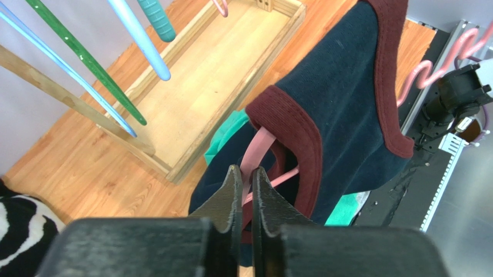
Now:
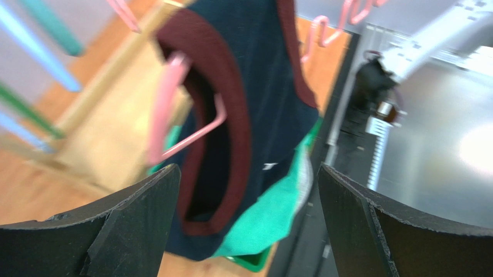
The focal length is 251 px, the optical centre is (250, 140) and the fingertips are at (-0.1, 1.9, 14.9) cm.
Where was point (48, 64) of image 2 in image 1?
[147, 50]
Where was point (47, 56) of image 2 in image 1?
[148, 42]
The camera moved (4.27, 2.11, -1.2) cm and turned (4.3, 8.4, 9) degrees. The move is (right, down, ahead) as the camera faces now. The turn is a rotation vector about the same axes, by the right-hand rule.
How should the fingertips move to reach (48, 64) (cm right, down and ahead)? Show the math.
Same point in image 1: (147, 50)
Lens distortion: small
Without the rotation = (147, 50) rotated by (-4.3, -8.4, -9) degrees = (91, 85)
Disparity in x = 91 − 48 = 43 px
Pixels from centre = 91 − 250 = -159 px
Depth = (focal length × move right − pixels from centre × move ahead) / disparity = (251 × 4.27 − (-159) × (-1.2)) / 43 = (1071.77 − 190.8) / 43 = 880.97 / 43 = 20.5 cm
Right of the camera ≈ -16.7 cm
Down from the camera ≈ -6.3 cm
Offset = (right, down, depth) − fingertips = (-16.7, -6.3, 20.5) − (-0.1, 1.9, 14.9) = (-16.6, -8.2, 5.6) cm
If I closed now, would that point be between the fingertips? no
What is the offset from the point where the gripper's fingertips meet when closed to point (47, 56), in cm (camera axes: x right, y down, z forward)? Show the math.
Same point in image 1: (148, 42)
Lens distortion: small
Without the rotation = (148, 42) rotated by (-4.3, -8.4, -9) degrees = (92, 77)
Disparity in x = 92 − 47 = 45 px
Pixels from centre = 92 − 250 = -158 px
Depth = (focal length × move right − pixels from centre × move ahead) / disparity = (251 × 4.27 − (-158) × (-1.2)) / 45 = (1071.77 − 189.6) / 45 = 882.17 / 45 = 19.6 cm
Right of the camera ≈ -16.1 cm
Down from the camera ≈ -6.7 cm
Offset = (right, down, depth) − fingertips = (-16.1, -6.7, 19.6) − (-0.1, 1.9, 14.9) = (-16.0, -8.6, 4.7) cm
If I closed now, would that point be between the fingertips? no
